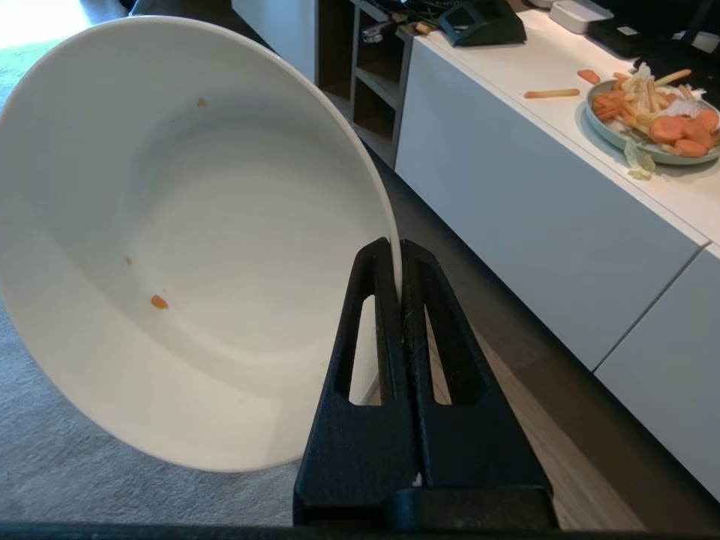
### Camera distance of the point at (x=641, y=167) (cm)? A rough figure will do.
~63 cm.

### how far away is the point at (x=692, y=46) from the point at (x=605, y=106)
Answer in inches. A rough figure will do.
~11 in.

